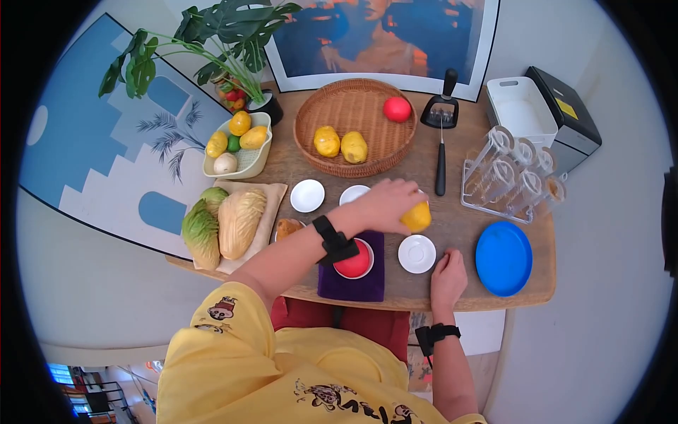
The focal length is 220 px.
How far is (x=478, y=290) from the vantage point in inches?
16.59

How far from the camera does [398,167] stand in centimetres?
53.2

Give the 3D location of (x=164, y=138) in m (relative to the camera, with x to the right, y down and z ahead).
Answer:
(-0.529, -0.240, 0.424)

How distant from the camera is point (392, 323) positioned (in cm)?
50.7

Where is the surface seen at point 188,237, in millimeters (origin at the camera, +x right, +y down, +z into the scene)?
(-362, 35, 396)

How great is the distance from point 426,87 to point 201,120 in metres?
0.721

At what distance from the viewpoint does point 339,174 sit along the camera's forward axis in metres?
0.523

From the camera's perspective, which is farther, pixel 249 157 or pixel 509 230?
pixel 249 157

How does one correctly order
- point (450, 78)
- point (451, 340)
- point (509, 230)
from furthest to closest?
point (509, 230), point (450, 78), point (451, 340)

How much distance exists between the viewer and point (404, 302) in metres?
0.440

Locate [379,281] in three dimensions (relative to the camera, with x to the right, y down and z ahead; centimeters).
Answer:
(6.8, 12.6, 44.9)

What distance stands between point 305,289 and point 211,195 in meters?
0.340

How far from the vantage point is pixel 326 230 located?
1.015 ft

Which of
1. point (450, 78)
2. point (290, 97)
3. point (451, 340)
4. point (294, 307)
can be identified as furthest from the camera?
point (290, 97)

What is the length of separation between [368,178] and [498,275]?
400 mm

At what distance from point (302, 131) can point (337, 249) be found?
1.355 feet

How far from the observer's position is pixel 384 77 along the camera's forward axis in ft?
1.841

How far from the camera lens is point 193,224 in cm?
39.2

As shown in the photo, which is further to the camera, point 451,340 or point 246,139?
point 246,139

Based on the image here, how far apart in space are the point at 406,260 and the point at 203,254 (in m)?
0.466

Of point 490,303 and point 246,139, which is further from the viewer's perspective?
point 246,139

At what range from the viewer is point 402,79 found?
1.828ft

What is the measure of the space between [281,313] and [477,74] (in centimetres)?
89.6
